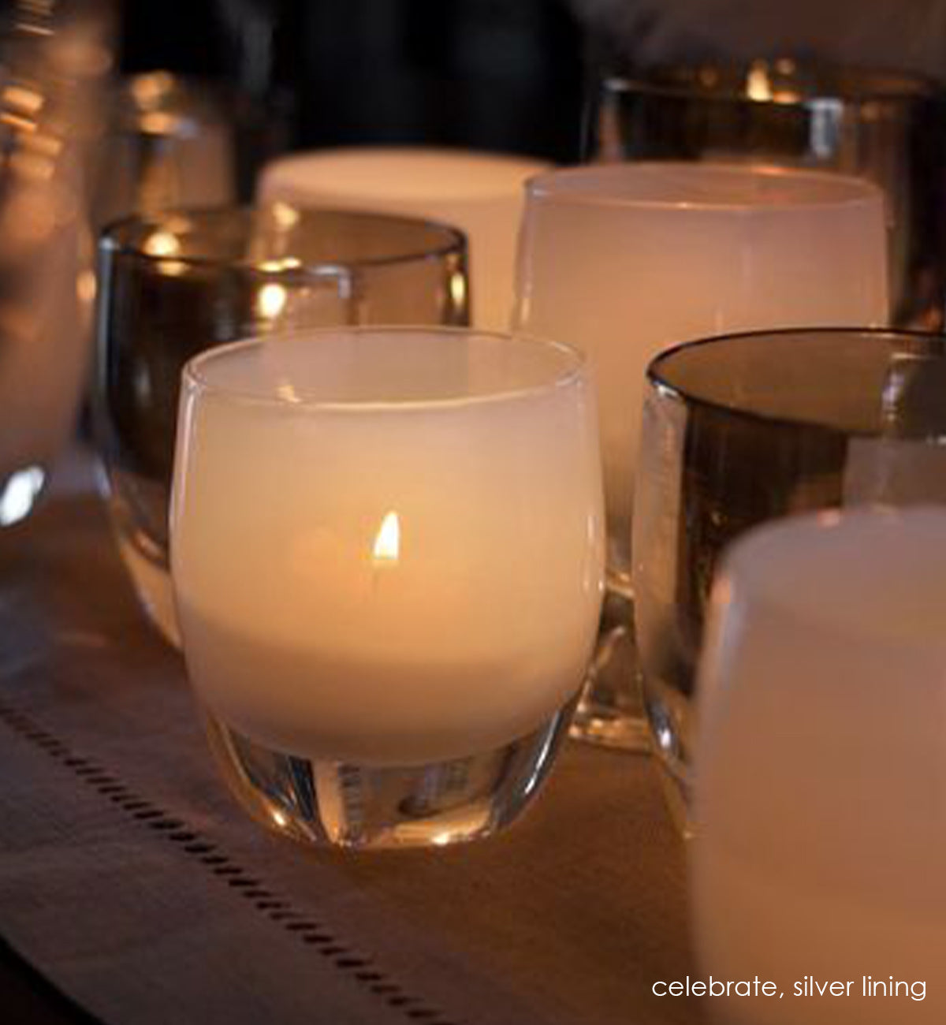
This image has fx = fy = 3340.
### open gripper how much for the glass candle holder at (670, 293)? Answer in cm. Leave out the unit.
7.7

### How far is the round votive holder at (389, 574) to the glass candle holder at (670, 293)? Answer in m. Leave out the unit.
0.111

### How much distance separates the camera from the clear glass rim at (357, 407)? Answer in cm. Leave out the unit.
61.4

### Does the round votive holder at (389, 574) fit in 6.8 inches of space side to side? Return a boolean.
True

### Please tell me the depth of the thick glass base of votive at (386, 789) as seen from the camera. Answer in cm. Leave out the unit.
64.2

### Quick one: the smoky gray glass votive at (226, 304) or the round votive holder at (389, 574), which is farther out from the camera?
smoky gray glass votive

